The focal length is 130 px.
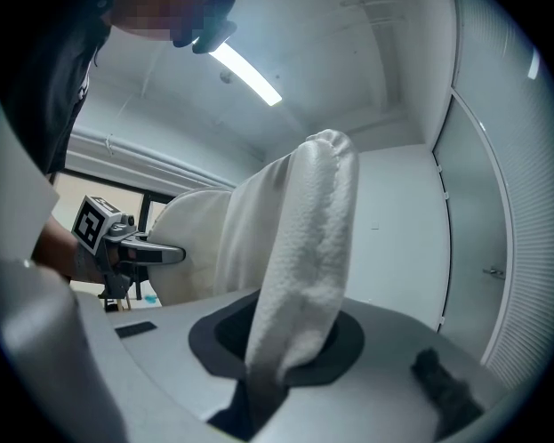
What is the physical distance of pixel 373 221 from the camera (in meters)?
1.41

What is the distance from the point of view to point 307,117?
6.828ft

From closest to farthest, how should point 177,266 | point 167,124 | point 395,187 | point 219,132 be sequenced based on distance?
1. point 177,266
2. point 395,187
3. point 167,124
4. point 219,132

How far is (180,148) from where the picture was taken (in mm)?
1749

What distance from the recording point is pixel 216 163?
2.24m

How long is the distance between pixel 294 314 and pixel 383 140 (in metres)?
2.46

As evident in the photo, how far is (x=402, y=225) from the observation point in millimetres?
1179

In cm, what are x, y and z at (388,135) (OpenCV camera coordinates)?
(165.4, -127.9, 144.0)

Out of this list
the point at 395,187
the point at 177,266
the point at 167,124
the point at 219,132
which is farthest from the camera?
the point at 219,132

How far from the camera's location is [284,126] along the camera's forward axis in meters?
2.29

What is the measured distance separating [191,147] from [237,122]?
99.1cm

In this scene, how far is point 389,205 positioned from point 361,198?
362 mm

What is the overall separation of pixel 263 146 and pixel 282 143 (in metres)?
0.44

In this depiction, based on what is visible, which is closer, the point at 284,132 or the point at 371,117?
the point at 371,117

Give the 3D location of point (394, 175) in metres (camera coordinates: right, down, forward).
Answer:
(1.437, -0.560, 1.279)

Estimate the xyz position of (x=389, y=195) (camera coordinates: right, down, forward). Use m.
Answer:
(1.350, -0.313, 1.306)

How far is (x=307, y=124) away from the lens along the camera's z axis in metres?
2.22

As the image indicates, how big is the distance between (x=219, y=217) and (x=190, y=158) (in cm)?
240.3

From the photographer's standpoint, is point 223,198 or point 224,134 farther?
point 224,134

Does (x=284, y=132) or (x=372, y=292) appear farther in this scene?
(x=284, y=132)

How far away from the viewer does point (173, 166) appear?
1632 mm

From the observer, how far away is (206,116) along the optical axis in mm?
1974

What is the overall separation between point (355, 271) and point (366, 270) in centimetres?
14.2
